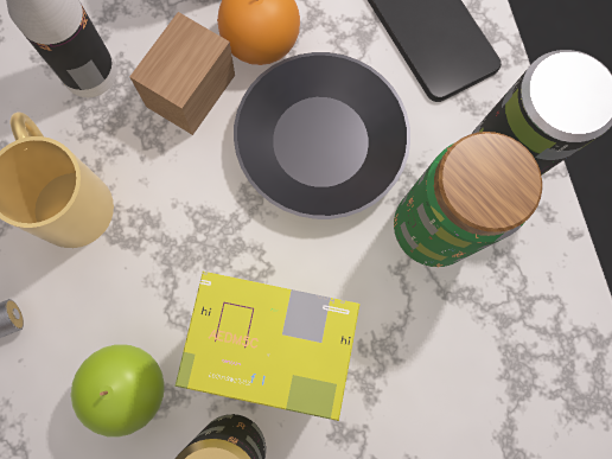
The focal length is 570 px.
Query: camera to the block seen at (184, 72) distance pls
Give it in cm.
Result: approximately 44.0 cm
Query: camera to the spot at (164, 441) distance pls
Give it in cm.
Result: approximately 43.6 cm
Query: camera to the plate seen at (322, 135) distance pls
Give it in cm.
Result: approximately 48.9 cm
